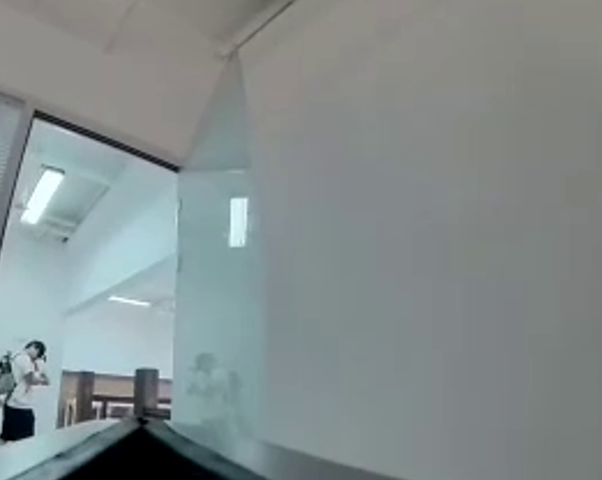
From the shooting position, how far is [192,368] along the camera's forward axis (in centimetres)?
134.9

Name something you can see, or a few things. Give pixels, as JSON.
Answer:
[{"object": "person", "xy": [24, 384]}]

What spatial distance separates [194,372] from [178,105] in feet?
5.343

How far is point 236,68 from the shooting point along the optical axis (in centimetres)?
121.6

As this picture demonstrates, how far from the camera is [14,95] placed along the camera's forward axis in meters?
1.141

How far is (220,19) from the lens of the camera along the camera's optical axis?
248.5cm

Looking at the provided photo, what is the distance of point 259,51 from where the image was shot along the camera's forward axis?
7.912 feet

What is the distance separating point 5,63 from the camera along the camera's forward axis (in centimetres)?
113.1

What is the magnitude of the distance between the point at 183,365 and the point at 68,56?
5.705ft

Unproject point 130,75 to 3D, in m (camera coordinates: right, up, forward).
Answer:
(-0.945, 1.020, 1.792)

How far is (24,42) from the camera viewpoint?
4.080 ft

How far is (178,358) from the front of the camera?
1.465 m

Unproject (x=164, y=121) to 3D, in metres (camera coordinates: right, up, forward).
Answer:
(-0.757, 0.719, 1.885)
